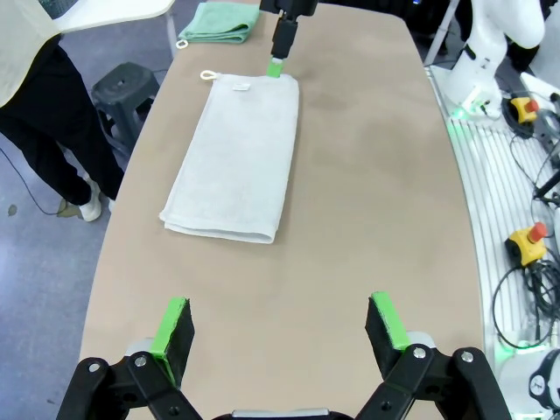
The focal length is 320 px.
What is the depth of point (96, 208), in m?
1.380
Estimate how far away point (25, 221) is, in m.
1.391
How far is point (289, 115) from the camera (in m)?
0.558
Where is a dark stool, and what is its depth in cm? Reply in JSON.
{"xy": [122, 88], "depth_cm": 124.3}
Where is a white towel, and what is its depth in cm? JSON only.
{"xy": [234, 157], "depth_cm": 51.4}
